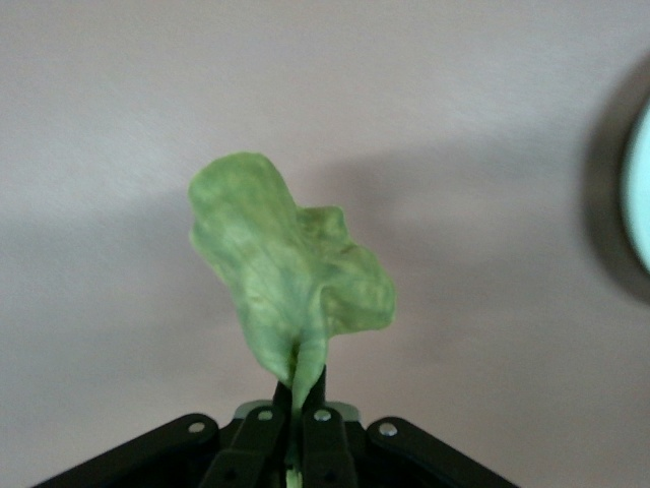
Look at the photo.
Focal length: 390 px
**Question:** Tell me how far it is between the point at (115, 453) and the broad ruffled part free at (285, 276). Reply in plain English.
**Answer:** From the point at (115, 453) to the broad ruffled part free at (285, 276) it is 66 millimeters.

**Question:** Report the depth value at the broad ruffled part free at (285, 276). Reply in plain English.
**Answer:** Judging by eye, the broad ruffled part free at (285, 276) is 127 millimeters from the camera.

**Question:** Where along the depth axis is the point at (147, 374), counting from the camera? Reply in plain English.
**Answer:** The distance between the lens and the point at (147, 374) is 279 millimeters.

